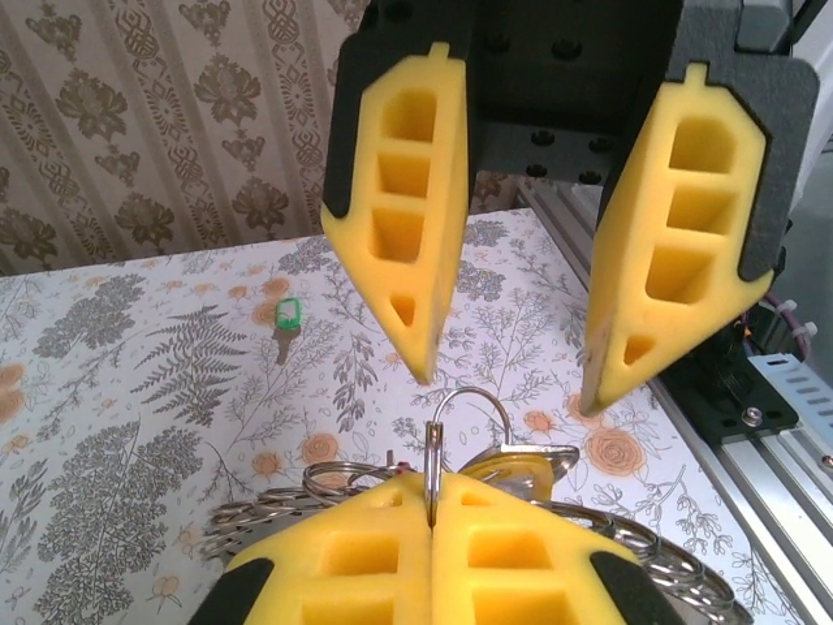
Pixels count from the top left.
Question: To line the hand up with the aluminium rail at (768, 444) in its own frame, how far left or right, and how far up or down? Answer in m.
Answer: right by 0.242 meters / down by 0.166 meters

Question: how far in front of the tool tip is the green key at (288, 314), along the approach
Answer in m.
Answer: approx. 0.371 meters

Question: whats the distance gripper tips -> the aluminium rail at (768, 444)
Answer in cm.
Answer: approx. 36.1 centimeters

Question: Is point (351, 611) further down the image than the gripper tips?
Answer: yes

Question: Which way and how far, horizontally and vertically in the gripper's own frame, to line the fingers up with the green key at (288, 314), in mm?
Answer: left by 131 millimeters / down by 143 millimeters

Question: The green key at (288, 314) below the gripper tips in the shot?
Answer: no

